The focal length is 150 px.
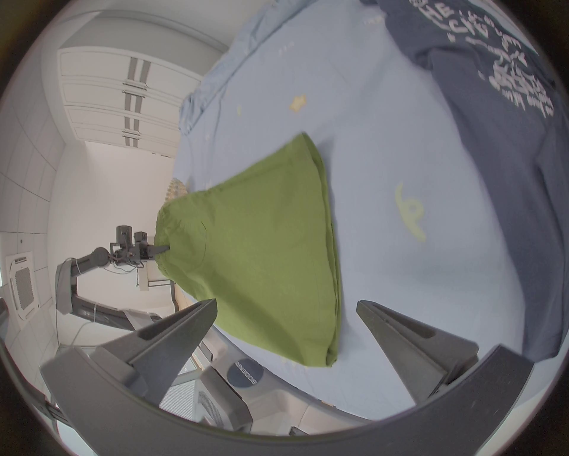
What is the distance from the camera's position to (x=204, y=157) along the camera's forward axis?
47.9 centimetres

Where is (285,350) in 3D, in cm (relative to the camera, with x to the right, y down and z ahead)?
(0.1, 17.2, 18.3)

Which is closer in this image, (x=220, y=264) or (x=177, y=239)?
(x=220, y=264)

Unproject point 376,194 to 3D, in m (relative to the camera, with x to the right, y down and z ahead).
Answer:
(0.088, -0.033, 0.131)

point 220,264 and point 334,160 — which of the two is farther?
point 220,264

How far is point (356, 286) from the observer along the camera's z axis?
0.453ft

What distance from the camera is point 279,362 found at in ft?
0.659

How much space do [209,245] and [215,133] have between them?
0.375 meters

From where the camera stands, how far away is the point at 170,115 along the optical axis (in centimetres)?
114.2

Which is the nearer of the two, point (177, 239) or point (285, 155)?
point (285, 155)

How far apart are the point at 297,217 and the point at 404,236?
0.119m

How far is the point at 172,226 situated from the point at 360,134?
497mm

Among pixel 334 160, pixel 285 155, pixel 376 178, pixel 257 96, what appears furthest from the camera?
pixel 257 96

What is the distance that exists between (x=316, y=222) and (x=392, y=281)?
3.88 inches

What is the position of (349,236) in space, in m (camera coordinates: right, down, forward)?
(0.066, 0.008, 0.148)

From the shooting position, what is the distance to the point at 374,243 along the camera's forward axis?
0.428 feet

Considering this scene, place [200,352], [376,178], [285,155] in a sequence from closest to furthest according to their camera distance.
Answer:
[376,178] < [285,155] < [200,352]

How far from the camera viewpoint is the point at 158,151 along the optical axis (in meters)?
1.744

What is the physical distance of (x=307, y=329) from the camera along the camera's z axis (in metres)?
0.171

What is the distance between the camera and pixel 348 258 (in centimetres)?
14.7

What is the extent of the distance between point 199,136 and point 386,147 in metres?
0.772

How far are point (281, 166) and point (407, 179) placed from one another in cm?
15.1

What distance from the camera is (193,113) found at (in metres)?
0.717
